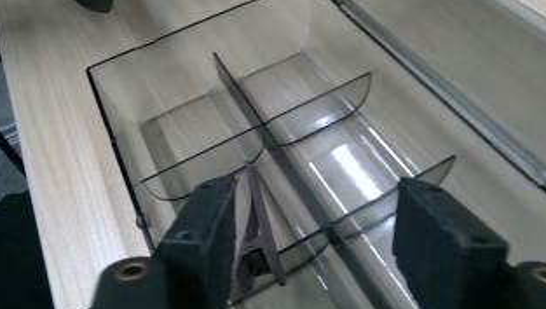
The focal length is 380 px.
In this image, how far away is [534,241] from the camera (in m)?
0.155

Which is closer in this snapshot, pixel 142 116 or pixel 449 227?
pixel 449 227

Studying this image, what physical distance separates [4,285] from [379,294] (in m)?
0.235

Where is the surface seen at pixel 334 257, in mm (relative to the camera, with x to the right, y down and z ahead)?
(26, 44, 159)

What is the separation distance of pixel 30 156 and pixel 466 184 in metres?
0.231

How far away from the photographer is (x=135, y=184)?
5.75 inches

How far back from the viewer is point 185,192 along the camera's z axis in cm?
18.5

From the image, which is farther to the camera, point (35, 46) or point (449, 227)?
point (35, 46)

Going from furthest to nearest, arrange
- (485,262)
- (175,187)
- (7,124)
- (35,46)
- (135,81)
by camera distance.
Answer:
(7,124), (35,46), (135,81), (175,187), (485,262)

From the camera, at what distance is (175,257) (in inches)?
2.65

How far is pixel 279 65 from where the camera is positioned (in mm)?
233

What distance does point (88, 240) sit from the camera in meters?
0.180

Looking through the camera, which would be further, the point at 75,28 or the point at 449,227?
the point at 75,28

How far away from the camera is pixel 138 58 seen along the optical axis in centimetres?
19.0

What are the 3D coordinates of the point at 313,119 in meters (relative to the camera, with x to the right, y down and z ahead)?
(0.020, -0.017, 0.194)

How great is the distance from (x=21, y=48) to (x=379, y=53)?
25.0 centimetres

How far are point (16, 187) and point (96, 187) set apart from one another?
1.000m

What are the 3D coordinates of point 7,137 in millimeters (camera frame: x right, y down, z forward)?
(-761, -49, 1098)

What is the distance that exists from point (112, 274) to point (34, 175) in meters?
0.176

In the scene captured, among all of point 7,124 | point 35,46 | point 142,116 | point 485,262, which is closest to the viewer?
point 485,262

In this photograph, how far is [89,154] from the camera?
21.1 centimetres

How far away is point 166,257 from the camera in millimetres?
68

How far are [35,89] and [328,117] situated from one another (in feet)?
0.622
